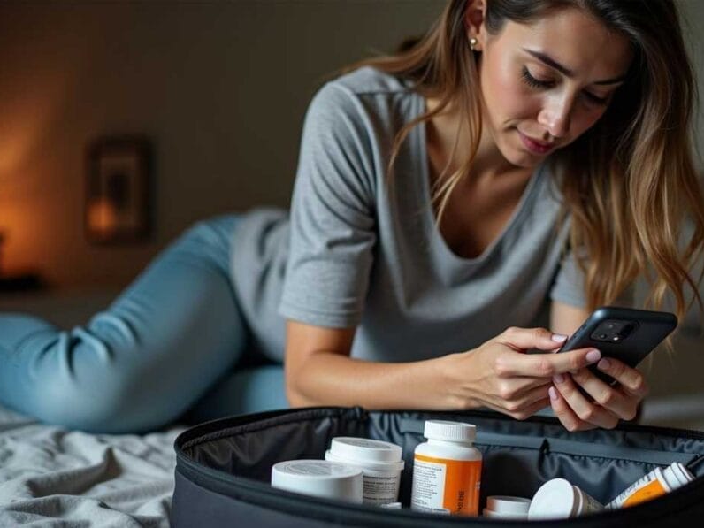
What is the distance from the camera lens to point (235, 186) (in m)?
2.92

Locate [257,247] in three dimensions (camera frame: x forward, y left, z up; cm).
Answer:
(155, 16, 3)

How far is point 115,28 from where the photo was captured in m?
3.13

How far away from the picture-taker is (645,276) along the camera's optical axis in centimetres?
121

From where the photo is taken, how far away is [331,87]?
1260 mm

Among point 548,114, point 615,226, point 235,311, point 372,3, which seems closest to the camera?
point 548,114

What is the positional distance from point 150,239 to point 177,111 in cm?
44

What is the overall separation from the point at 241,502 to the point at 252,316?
84cm

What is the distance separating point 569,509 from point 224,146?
2.33m

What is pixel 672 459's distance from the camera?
90cm

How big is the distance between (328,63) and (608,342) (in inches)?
80.6

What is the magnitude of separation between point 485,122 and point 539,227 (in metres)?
0.19

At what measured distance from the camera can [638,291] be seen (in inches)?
72.8

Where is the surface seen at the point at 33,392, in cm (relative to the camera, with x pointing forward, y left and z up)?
(142, 49, -20)

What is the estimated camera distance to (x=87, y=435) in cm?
133

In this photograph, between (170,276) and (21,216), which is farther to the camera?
(21,216)

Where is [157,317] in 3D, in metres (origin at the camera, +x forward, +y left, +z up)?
(1.48, 0.32, -0.09)

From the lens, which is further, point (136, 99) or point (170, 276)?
point (136, 99)

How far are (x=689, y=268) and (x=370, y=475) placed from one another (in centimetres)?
59

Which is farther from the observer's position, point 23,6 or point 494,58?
point 23,6

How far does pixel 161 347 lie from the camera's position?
1.45 m

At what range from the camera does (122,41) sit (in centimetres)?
312

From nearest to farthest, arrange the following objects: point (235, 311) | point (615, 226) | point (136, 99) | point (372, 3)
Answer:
1. point (615, 226)
2. point (235, 311)
3. point (372, 3)
4. point (136, 99)
